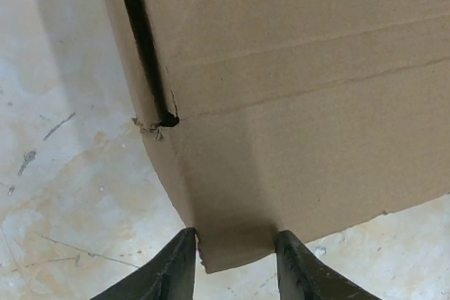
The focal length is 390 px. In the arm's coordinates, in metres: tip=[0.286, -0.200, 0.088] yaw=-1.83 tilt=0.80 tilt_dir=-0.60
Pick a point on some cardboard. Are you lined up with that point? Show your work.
Cardboard: pixel (345, 88)
Where the gripper would land if lowered vertically: (240, 241)
Error right in the image ≈ 0.040 m
Error up in the image ≈ 0.058 m
Image right, in the arm's axes = (cos(yaw), sin(yaw)) = (cos(-1.83), sin(-1.83)) = (-0.256, -0.967)
Image up, in the arm's axes = (-sin(yaw), cos(yaw)) = (0.967, -0.256)
Move = error right × image right + error up × image up = 0.040 × (-0.256, -0.967) + 0.058 × (0.967, -0.256) = (0.046, -0.054) m
New position = tip + move = (0.286, -0.200) + (0.046, -0.054) = (0.332, -0.254) m
Distance to move = √(0.046² + (-0.054)²) = 0.071 m
Lined up (within 0.02 m)? 0.071 ≥ 0.02, so no
